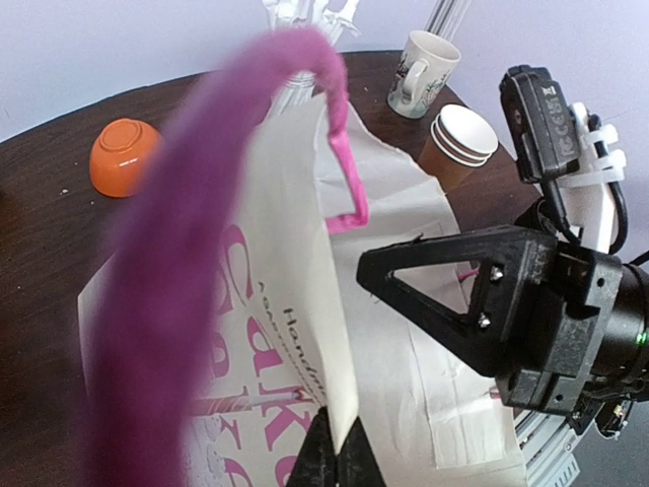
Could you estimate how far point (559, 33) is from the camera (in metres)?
0.448

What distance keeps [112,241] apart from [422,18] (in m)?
0.761

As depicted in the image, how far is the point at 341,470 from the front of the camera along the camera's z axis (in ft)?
0.211

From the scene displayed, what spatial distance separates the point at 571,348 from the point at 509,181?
1.769 ft

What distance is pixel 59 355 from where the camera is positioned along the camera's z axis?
0.893ft

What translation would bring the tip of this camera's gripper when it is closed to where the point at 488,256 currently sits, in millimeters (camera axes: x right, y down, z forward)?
(62, -51, 36)

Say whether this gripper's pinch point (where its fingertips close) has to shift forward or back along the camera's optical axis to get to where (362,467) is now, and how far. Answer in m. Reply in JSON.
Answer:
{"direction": "back", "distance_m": 0.030}

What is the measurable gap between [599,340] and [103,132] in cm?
49.8

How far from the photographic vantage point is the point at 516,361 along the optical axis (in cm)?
11.5

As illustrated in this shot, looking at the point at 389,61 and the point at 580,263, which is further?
the point at 389,61

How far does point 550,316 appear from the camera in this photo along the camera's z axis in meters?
0.111

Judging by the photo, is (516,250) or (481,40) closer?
(516,250)

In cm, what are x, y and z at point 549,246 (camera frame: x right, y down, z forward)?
(8.8, -0.3, 12.0)

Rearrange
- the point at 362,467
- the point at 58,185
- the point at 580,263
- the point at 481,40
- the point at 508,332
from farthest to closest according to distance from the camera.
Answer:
1. the point at 481,40
2. the point at 58,185
3. the point at 508,332
4. the point at 580,263
5. the point at 362,467

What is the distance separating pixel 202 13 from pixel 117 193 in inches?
12.60

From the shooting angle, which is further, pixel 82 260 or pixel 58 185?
pixel 58 185

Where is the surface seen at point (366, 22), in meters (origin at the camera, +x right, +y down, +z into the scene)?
(0.067, -0.479, 0.596)

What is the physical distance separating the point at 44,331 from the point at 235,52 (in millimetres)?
531

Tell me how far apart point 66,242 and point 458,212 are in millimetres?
539

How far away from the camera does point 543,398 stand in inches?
4.20

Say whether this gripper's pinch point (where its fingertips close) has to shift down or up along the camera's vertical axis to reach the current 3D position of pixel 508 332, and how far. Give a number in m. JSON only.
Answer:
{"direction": "up", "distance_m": 0.019}

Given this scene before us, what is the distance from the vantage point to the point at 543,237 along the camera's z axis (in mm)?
120

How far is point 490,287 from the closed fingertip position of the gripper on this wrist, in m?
0.082

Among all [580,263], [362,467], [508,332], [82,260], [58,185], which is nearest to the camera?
[362,467]

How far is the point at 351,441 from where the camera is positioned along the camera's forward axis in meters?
0.074

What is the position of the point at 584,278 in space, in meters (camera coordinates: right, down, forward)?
(0.089, 0.009, 0.099)

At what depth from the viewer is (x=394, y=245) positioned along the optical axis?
0.157 meters
